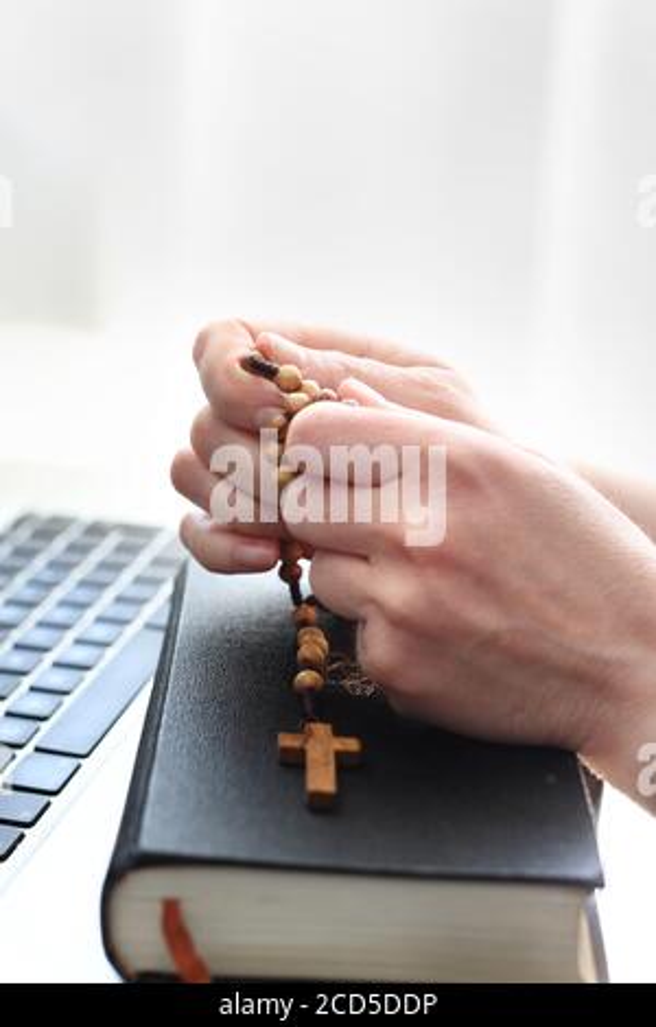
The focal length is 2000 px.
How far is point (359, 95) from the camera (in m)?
0.939
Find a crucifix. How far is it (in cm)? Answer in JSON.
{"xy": [320, 759], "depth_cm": 59.5}
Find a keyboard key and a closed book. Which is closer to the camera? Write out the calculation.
Keyboard key: pixel (103, 698), depth: about 74.8 cm
Closed book: pixel (344, 866), depth: about 55.5 cm
Depths: 55.5 < 74.8
Answer: closed book
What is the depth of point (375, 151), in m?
0.951
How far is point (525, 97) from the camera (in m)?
0.925
